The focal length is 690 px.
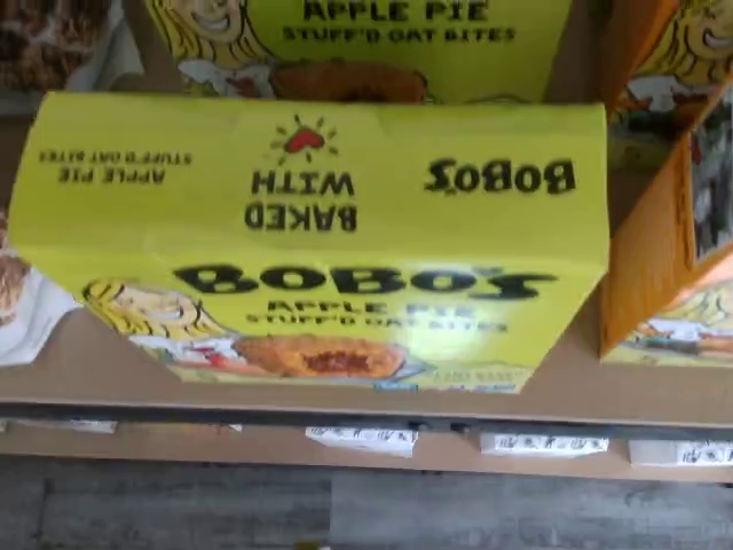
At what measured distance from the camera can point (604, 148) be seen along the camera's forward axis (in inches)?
6.98

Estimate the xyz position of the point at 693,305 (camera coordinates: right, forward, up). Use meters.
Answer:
(0.103, 0.225, -0.006)

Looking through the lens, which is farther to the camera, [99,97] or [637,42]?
[637,42]

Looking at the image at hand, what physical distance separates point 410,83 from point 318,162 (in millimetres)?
117

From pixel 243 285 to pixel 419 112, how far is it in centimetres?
6.9

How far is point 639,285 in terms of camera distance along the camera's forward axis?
25.6 cm

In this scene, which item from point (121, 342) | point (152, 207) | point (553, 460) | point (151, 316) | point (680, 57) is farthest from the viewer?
point (553, 460)

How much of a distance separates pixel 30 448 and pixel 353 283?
937 mm

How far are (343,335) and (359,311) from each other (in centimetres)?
2.4

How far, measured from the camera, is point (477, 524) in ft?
3.183

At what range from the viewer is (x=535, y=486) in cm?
98.0

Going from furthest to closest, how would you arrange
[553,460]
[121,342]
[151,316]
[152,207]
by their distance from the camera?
[553,460] > [121,342] > [151,316] > [152,207]

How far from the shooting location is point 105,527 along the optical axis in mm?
1002

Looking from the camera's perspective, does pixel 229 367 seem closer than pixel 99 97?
No

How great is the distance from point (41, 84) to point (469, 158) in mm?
252

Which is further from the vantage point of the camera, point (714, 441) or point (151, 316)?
point (714, 441)

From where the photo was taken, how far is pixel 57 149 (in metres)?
0.184

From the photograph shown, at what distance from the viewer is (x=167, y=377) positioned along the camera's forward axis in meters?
0.322

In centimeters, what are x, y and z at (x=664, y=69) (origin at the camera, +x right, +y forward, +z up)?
(11.0, 26.6, 8.3)

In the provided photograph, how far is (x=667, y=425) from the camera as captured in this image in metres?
0.307

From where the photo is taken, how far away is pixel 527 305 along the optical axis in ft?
0.660

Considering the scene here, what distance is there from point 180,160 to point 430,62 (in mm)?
126

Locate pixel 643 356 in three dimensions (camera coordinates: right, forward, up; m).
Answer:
(0.113, 0.293, -0.029)
